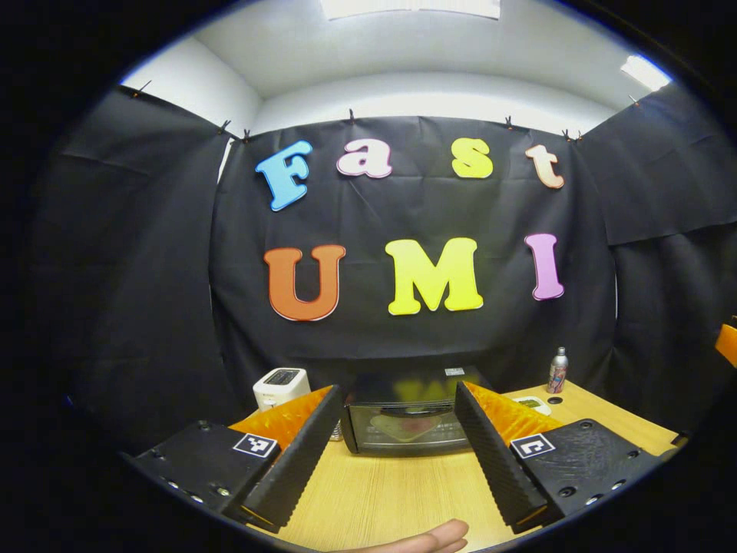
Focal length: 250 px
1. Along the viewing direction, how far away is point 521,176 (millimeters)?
Around 822 mm.
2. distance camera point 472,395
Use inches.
Around 4.4 in.
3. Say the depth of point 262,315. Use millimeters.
Around 871 mm.
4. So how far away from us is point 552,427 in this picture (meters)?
Around 0.062 m.
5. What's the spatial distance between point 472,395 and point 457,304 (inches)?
Around 29.4 in.
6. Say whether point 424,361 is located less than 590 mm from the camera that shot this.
Nope.
